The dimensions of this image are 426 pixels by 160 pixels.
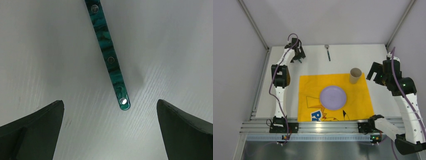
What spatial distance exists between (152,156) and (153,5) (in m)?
0.17

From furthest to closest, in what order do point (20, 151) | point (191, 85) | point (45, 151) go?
point (191, 85) > point (45, 151) > point (20, 151)

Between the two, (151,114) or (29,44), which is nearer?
(29,44)

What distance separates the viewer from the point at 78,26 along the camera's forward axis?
15.3 cm

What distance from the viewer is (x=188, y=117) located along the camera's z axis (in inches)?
3.89

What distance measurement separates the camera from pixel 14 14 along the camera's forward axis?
0.15 m

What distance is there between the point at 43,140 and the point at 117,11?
0.12 m

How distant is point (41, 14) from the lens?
148mm

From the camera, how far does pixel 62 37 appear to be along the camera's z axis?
0.15 metres

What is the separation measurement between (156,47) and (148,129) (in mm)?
94

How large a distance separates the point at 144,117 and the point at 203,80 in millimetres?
76

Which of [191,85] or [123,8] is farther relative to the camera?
[191,85]

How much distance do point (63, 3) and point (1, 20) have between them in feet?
0.19

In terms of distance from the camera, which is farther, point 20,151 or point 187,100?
point 187,100

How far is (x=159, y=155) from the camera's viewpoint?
7.94 inches

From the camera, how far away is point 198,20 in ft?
0.51

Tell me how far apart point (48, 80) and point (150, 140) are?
13.7 centimetres

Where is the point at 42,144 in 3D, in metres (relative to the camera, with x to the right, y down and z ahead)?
(-0.041, 0.042, 0.105)

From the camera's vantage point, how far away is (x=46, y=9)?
5.80 inches

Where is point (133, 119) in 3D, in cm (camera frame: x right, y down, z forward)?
(3.0, 4.5, 18.4)

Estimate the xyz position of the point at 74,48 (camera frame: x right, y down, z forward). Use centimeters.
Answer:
(-3.1, -3.0, 15.8)

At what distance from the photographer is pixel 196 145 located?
3.12 inches

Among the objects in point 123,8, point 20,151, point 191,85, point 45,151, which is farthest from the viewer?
point 191,85
